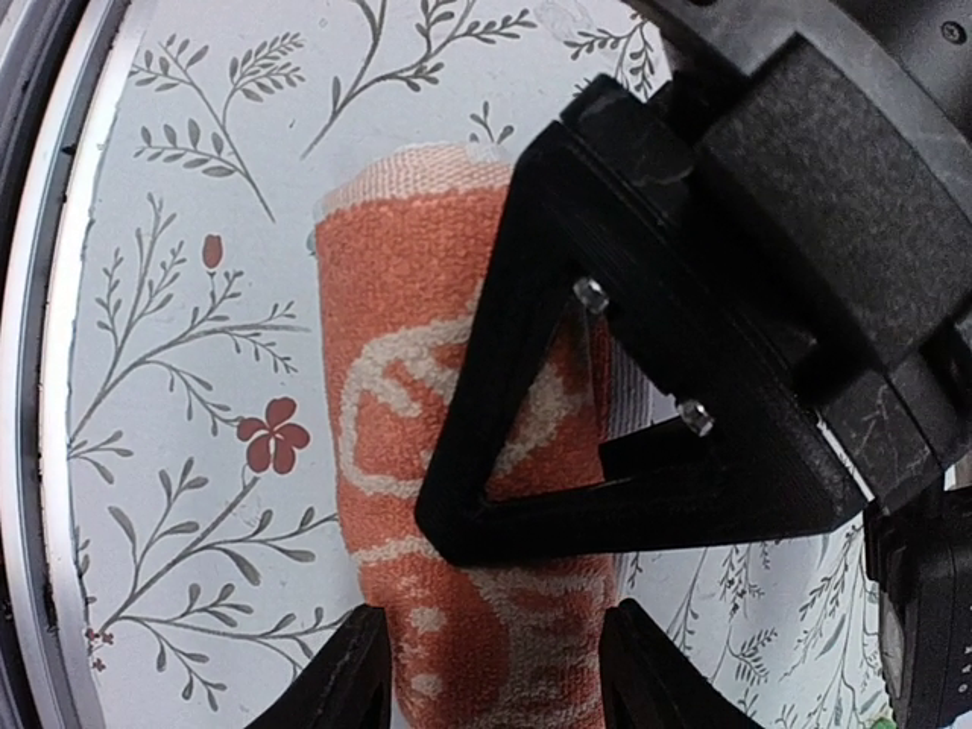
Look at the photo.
Pointing the fingers straight at the orange towel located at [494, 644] calls for a shift of 0.000 metres to the left and 0.009 metres down.
